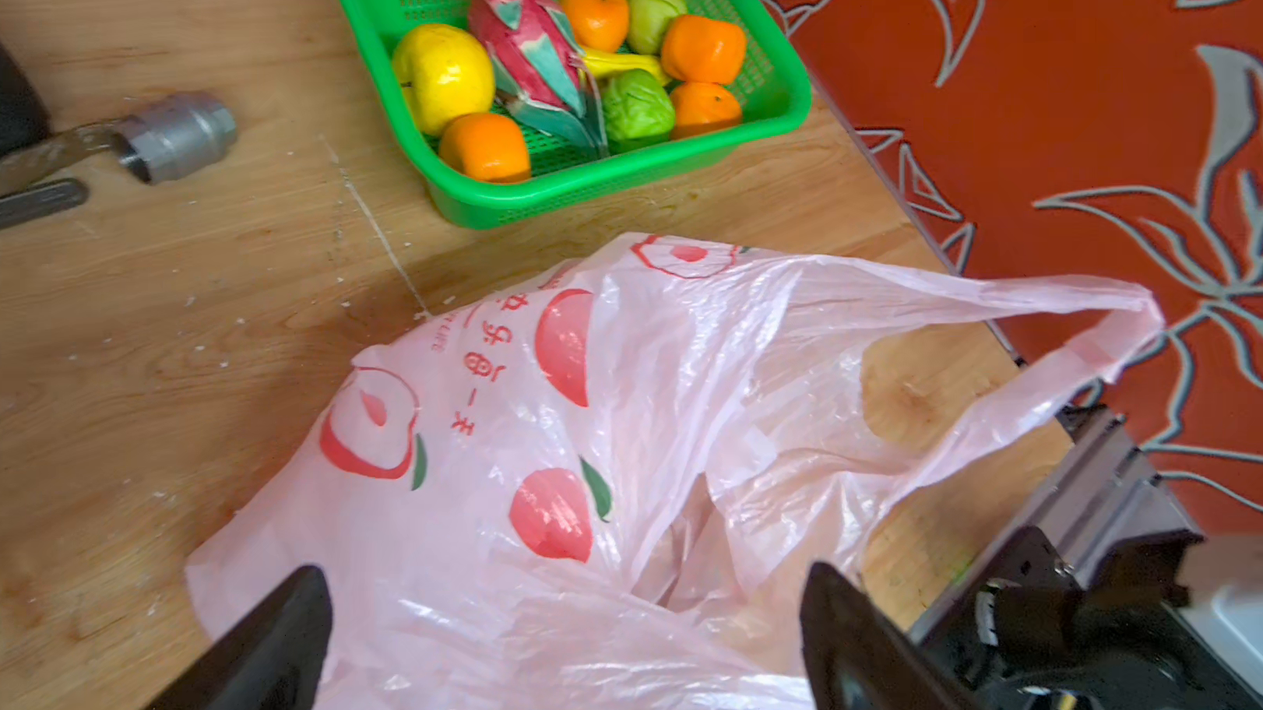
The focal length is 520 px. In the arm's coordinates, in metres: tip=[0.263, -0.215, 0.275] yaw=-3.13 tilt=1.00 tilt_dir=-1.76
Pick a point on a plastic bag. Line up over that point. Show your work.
Plastic bag: at (500, 507)
Spot straight below the gripper: (450, 597)
Error right in the image ~ 0.021 m
Error up in the image ~ 0.037 m
Image right, in the arm's axes = (cos(yaw), sin(yaw)) = (cos(-3.13), sin(-3.13)) = (-1.000, -0.012)
Image up, in the arm's axes = (-sin(yaw), cos(yaw)) = (0.012, -1.000)
Move = error right * image right + error up * image up = 0.021 * (-1.000, -0.012) + 0.037 * (0.012, -1.000) = (-0.021, -0.037) m
Goal = tip + move = (0.263, -0.215) + (-0.021, -0.037) = (0.242, -0.252) m
Distance to move = sqrt((-0.021)**2 + (-0.037)**2) = 0.043 m
Lined up before moving (within 0.02 m)? 0.043 >= 0.02, so no
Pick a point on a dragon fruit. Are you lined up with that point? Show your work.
Dragon fruit: at (515, 16)
Spot straight below the gripper: (450, 597)
Error right in the image ~ 0.014 m
Error up in the image ~ 0.372 m
Image right, in the arm's axes = (cos(yaw), sin(yaw)) = (cos(-3.13), sin(-3.13)) = (-1.000, -0.012)
Image up, in the arm's axes = (-sin(yaw), cos(yaw)) = (0.012, -1.000)
Move = error right * image right + error up * image up = 0.014 * (-1.000, -0.012) + 0.372 * (0.012, -1.000) = (-0.010, -0.372) m
Goal = tip + move = (0.263, -0.215) + (-0.010, -0.372) = (0.253, -0.587) m
Distance to move = sqrt((-0.010)**2 + (-0.372)**2) = 0.372 m
Lined up (within 0.02 m)? 0.372 >= 0.02, so no
